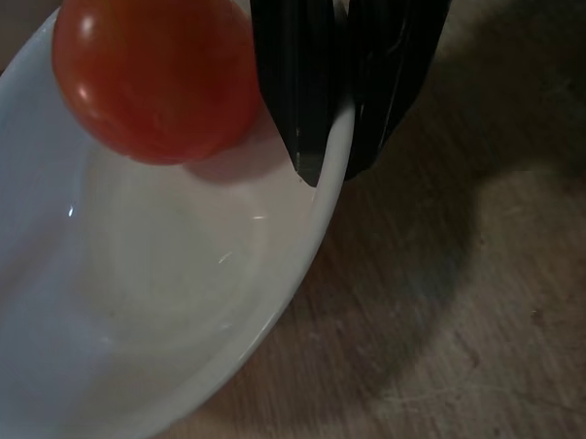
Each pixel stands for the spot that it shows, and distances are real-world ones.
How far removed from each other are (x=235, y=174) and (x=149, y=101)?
0.125ft

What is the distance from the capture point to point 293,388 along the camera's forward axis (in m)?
0.12

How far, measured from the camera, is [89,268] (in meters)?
0.15

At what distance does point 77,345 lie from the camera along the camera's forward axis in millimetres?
131

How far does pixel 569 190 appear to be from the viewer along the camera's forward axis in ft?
0.29

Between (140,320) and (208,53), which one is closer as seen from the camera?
(208,53)

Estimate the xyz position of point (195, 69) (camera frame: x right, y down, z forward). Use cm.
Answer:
(-2.2, -3.4, 8.9)

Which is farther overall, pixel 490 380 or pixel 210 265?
pixel 210 265

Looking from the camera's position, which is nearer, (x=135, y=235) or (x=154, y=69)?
(x=154, y=69)

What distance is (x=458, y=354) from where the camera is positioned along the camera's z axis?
0.305ft

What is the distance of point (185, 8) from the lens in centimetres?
8.6

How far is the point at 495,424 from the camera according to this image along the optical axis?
86 mm

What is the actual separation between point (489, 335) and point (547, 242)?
0.083ft

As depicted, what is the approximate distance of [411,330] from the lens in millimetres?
100

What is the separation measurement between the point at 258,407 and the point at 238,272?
0.142 feet

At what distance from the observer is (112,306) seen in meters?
0.14

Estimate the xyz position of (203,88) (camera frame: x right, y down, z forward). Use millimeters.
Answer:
(-21, -31, 91)

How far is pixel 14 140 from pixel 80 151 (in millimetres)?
24

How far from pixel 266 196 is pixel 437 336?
0.196 feet

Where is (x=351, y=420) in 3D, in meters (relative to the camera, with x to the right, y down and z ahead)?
(0.016, 0.054, 0.103)

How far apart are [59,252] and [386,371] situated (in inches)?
5.07
